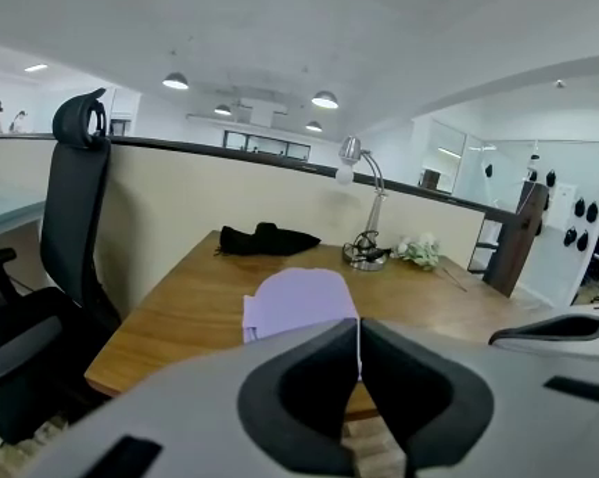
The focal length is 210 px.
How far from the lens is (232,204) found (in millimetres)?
738

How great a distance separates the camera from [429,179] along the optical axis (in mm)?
2123

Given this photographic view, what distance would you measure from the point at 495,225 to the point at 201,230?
1.560 metres

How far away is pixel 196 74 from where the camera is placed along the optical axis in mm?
3746

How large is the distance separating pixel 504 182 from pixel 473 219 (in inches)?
128.57

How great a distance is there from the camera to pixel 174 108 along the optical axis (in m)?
4.550

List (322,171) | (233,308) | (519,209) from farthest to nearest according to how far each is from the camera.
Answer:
(519,209), (322,171), (233,308)

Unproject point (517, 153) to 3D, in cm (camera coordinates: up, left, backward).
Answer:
(141.7, -359.0, -210.4)

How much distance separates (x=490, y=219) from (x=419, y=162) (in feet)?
8.842

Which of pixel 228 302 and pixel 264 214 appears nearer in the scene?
pixel 228 302

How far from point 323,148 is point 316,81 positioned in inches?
78.17

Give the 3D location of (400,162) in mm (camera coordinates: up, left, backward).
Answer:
(1374, -1762, -3277)

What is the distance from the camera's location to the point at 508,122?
83.29 inches

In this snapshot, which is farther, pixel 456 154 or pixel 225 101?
pixel 225 101

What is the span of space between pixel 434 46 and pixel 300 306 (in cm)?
335.2

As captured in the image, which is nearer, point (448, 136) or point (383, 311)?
point (383, 311)

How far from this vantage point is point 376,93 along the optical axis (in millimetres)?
3233

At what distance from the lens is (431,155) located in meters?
3.121

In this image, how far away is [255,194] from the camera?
72.9 centimetres

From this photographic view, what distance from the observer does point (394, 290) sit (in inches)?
20.89

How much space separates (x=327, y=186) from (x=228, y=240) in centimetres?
37.6

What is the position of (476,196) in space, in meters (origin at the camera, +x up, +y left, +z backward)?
(0.794, -3.378, -3.055)

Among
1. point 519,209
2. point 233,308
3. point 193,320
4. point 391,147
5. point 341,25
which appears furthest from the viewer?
point 391,147
